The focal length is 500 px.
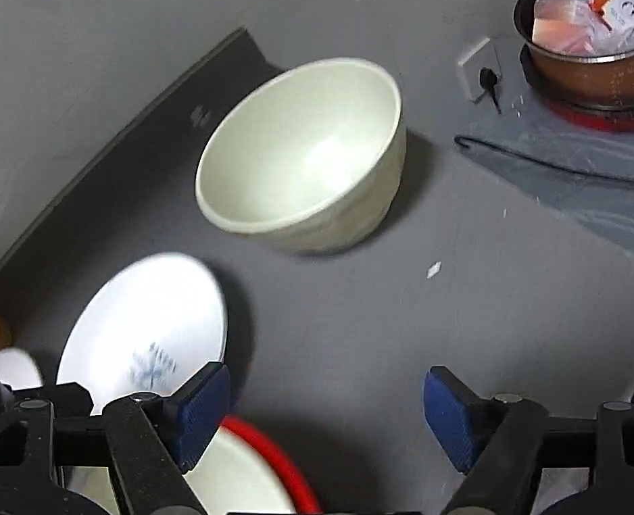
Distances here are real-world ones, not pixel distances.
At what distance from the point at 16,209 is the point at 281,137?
0.32 metres

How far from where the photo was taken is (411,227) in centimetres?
32.9

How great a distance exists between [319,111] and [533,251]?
0.19 meters

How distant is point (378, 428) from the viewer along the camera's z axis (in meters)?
0.27

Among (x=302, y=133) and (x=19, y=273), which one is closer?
(x=302, y=133)

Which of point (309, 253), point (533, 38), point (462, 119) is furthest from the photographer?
point (462, 119)

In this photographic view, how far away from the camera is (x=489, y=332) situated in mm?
267

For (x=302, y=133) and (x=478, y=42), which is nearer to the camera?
(x=302, y=133)

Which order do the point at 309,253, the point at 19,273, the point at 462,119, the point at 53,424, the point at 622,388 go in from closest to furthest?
the point at 53,424 → the point at 622,388 → the point at 309,253 → the point at 19,273 → the point at 462,119

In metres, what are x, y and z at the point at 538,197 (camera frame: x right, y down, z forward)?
(0.268, -0.073, 0.565)

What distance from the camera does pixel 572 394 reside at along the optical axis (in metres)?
0.23

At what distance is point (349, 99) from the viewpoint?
1.148 feet

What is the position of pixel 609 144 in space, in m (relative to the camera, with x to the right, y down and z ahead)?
(0.375, -0.146, 0.556)

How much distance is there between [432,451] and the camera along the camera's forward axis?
0.807 ft

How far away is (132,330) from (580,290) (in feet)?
1.06

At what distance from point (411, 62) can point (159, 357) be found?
0.54 meters

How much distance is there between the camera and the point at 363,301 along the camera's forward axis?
12.41 inches

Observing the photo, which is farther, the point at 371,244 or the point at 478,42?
the point at 478,42

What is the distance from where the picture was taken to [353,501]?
0.817 ft

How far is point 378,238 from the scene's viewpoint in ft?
1.10

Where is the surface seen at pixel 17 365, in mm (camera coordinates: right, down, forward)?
(-280, 100, 400)

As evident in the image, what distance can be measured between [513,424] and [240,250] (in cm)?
32.4

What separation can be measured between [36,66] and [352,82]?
323 mm
